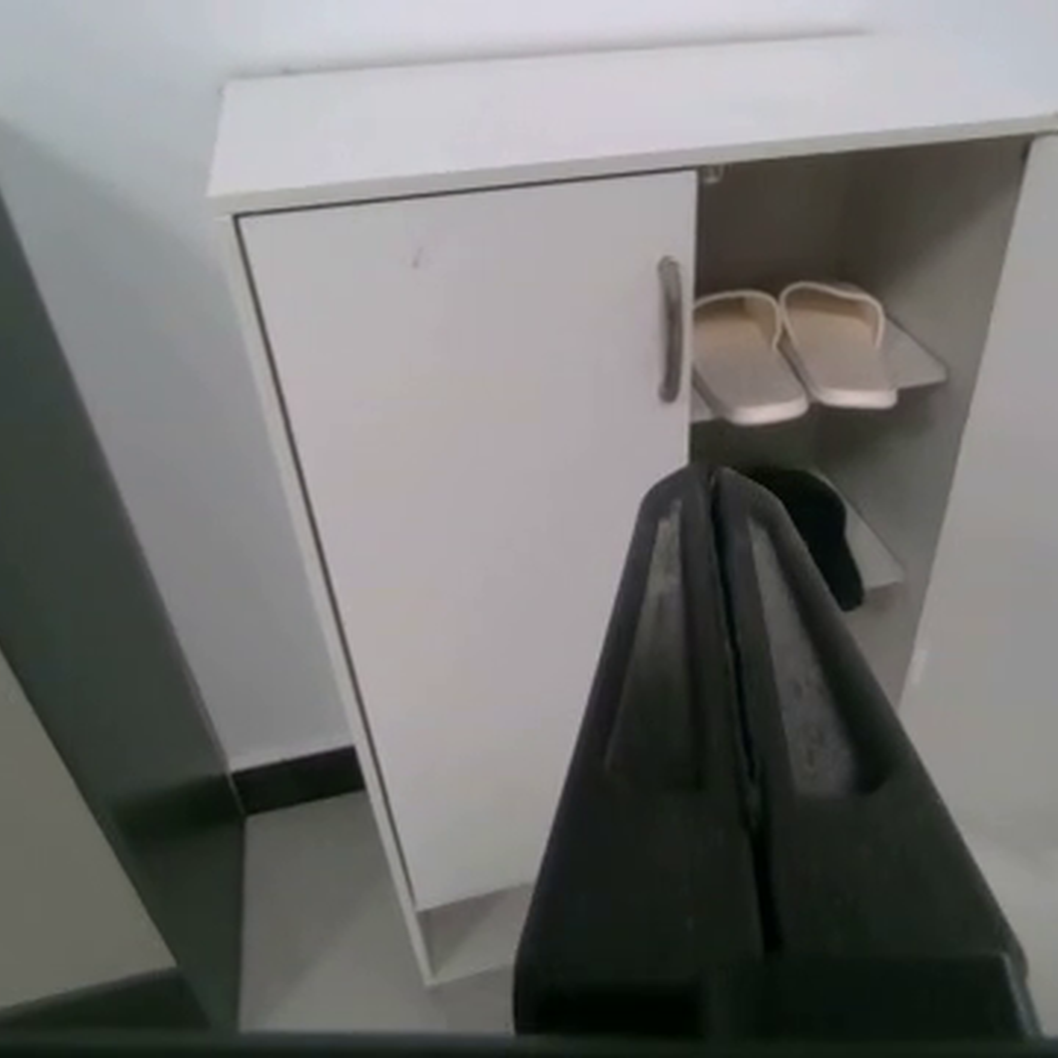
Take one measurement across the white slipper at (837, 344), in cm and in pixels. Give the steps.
Physical size ≈ 8.1 cm
Edges: (785, 352), (882, 339)
Size in the image = √((882 − 785)² + (352 − 339)²) = 98 px
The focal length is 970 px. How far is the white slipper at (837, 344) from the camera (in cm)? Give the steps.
Distance = focal length × physical size ÷ size in the image = 970 × 8.1 ÷ 98 = 80.2 cm
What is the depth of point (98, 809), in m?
0.68
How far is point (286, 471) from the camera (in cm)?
56.0
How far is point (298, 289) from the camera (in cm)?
50.8
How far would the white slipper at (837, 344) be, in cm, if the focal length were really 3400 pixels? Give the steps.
Distance = focal length × physical size ÷ size in the image = 3400 × 8.1 ÷ 98 = 281.0 cm
